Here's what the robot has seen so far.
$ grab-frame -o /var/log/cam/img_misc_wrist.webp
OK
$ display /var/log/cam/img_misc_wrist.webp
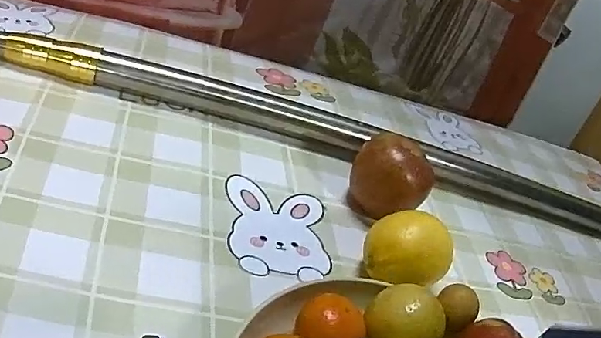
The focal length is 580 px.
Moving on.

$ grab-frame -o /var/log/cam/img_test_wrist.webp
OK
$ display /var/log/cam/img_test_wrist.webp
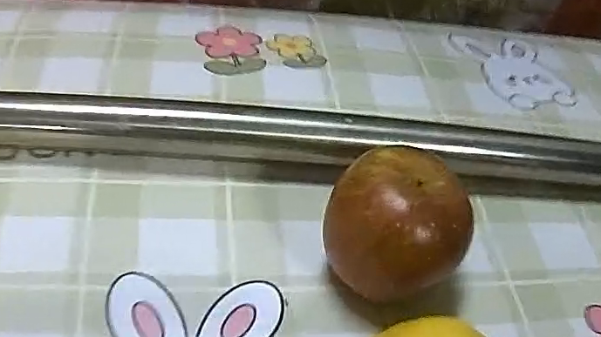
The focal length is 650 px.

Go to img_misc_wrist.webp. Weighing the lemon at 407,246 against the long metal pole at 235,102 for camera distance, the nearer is the lemon.
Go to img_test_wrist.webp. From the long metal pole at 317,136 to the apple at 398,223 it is 0.082 meters.
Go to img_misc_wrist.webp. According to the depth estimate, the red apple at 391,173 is 0.396 meters from the camera.
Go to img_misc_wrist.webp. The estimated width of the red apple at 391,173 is 0.059 meters.
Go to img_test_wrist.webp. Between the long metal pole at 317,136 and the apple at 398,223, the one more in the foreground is the apple.
